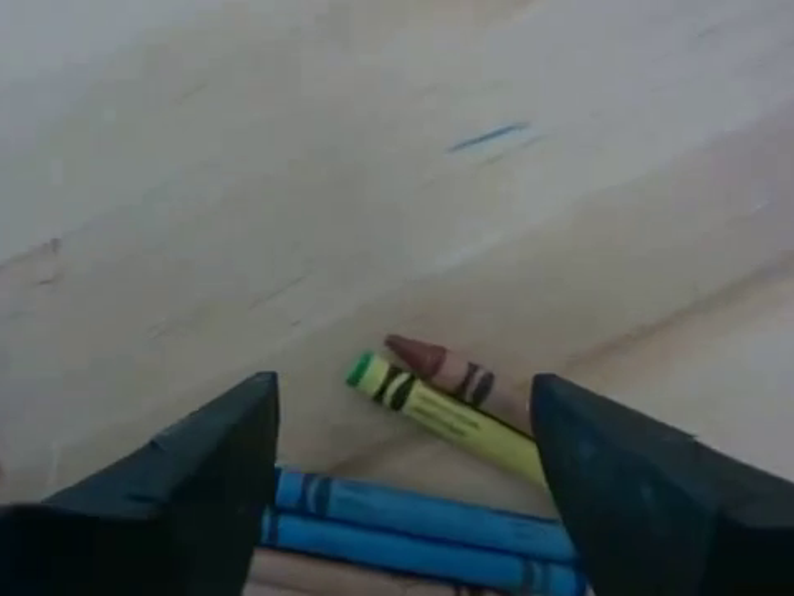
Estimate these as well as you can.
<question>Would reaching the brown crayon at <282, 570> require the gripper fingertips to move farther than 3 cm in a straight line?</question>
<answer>yes</answer>
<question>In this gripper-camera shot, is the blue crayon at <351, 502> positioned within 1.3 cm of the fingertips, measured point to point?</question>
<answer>no</answer>
